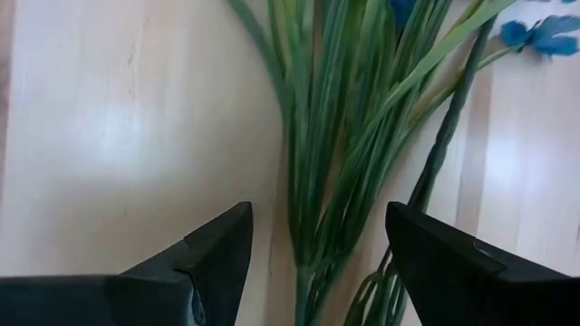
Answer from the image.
the green stems seen at 327,136 forward distance from tips along the approach axis: 1.5 cm.
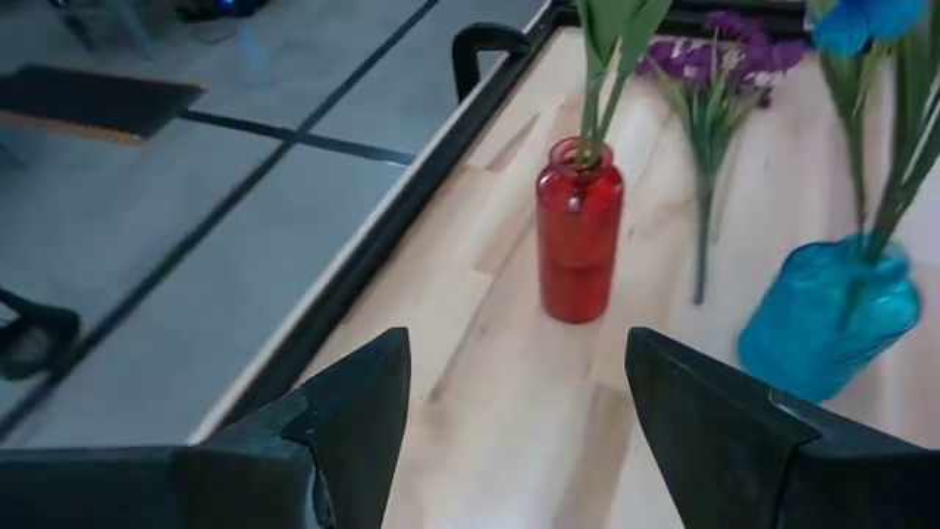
the small red vase seen at 579,228 forward distance from tips along the approach axis: 17.0 cm.
